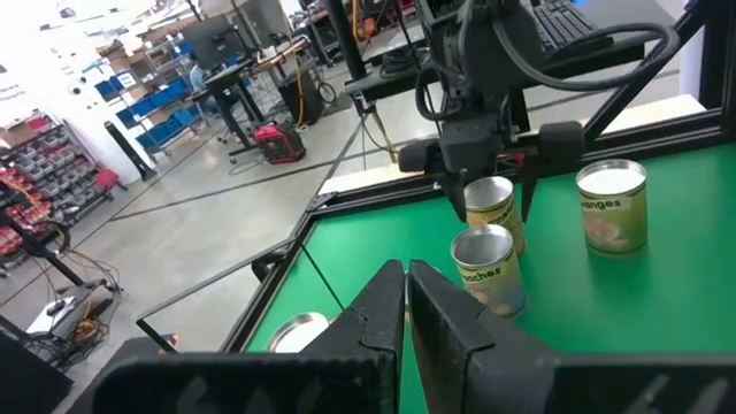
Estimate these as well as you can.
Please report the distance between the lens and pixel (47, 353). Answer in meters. 2.391 meters
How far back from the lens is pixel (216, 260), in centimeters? 270.7 centimeters
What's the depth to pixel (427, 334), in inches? 3.2 inches
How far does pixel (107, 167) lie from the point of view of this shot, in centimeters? 496.9 centimeters
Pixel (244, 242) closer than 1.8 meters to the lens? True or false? false
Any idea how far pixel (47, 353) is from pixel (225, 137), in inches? 129.3 inches
